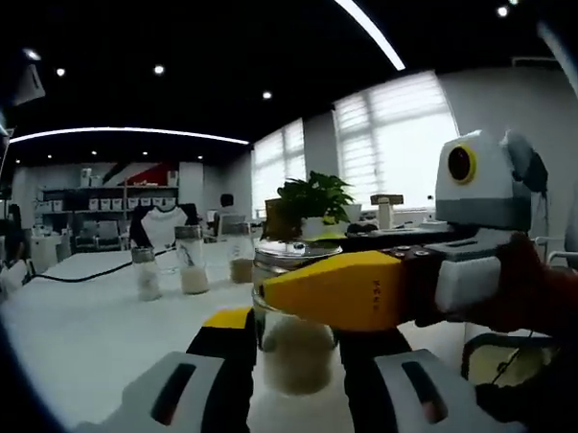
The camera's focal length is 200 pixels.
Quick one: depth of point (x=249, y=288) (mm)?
355 millimeters

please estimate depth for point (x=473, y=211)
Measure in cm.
8.7 centimeters

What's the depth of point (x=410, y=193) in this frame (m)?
2.012 meters

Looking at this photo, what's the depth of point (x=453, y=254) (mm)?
56 millimeters

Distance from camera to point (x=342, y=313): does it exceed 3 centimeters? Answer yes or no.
yes

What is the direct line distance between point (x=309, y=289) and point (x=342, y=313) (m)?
0.014 meters

